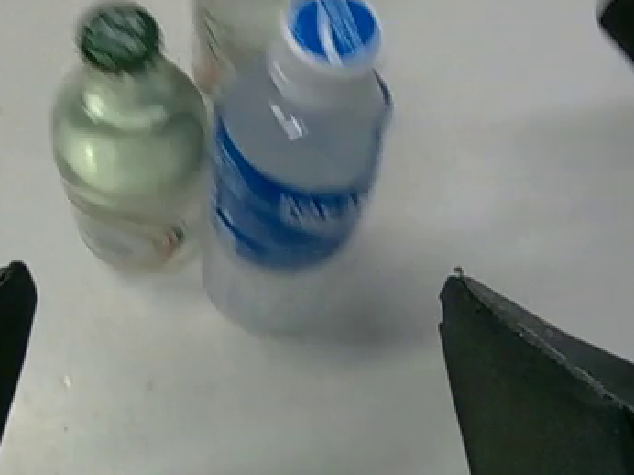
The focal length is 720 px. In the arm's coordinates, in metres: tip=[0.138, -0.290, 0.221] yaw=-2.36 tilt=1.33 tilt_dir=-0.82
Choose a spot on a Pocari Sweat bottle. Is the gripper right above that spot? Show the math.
Pocari Sweat bottle: pixel (299, 125)
Where the gripper would land: (191, 433)
Offset right in the image ≈ 0.021 m
Offset up in the image ≈ 0.065 m
Image right, in the arm's axes = (cos(yaw), sin(yaw)) = (cos(-2.36), sin(-2.36)) = (-0.710, -0.704)
Image up, in the arm's axes = (-sin(yaw), cos(yaw)) = (0.704, -0.710)
Move = offset right × image right + offset up × image up = 0.021 × (-0.710, -0.704) + 0.065 × (0.704, -0.710) = (0.031, -0.061) m
Target = tip + move = (0.138, -0.290) + (0.031, -0.061) = (0.169, -0.351) m
Length of the move = √(0.031² + (-0.061)²) = 0.068 m
Lined up (within 0.02 m)? 0.068 ≥ 0.02, so no
